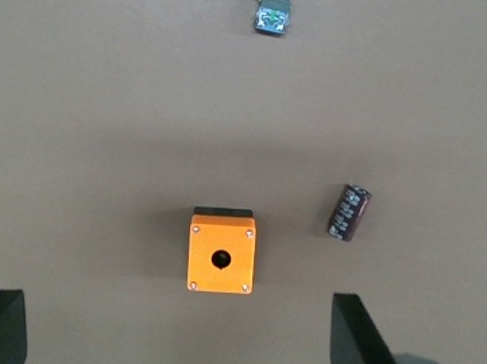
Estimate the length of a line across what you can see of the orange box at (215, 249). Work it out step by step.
Real size: about 7.1 cm
Edge pixels: (190, 249), (254, 251)
Apparent size = sqrt((254 - 190)^2 + (251 - 249)^2) = 64 px
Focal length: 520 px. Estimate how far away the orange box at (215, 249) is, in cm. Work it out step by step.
Distance = focal length * real size / apparent size = 520 * 7.1 / 64 = 57.7 cm
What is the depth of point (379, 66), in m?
0.60
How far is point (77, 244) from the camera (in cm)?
63.8
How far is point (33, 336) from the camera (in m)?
0.66
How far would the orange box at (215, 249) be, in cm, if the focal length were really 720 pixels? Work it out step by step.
Distance = focal length * real size / apparent size = 720 * 7.1 / 64 = 79.9 cm
